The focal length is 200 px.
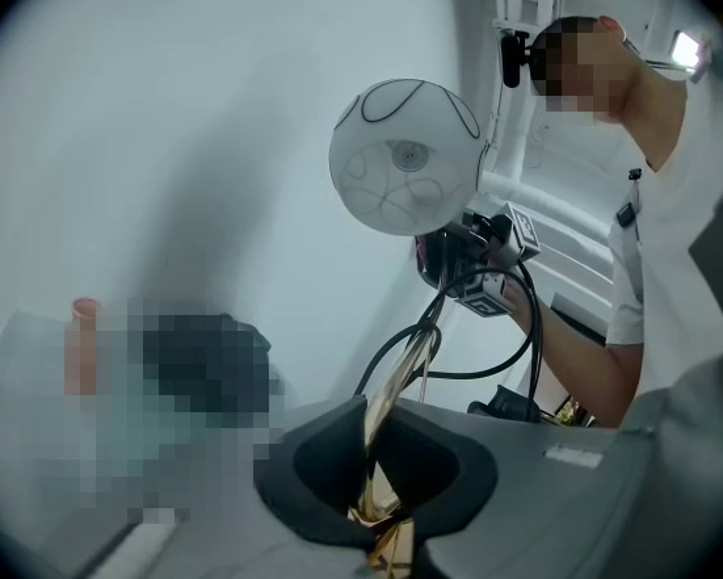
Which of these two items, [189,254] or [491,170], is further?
[491,170]

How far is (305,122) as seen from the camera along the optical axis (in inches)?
14.99

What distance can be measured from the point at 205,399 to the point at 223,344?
10.1cm

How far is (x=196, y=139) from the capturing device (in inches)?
9.02

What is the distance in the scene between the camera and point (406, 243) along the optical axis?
135.6 cm

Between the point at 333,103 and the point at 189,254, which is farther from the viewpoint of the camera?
the point at 333,103

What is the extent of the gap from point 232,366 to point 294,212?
1.311ft

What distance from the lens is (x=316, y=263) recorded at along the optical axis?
2.197 ft

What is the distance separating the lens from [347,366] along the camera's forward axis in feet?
4.58

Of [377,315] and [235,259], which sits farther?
[377,315]

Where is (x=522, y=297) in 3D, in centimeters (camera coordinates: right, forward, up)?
(22.6, 23.3, -1.2)

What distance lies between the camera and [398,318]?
1.39 metres

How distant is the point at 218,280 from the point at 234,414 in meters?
0.29

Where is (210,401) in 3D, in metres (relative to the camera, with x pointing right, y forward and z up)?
(-0.241, 0.248, -0.181)

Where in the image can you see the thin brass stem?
(387,502)

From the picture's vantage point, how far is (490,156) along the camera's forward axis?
4.150ft

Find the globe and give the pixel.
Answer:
(407,156)

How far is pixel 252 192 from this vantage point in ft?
1.22

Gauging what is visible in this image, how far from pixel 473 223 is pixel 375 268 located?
89.3cm
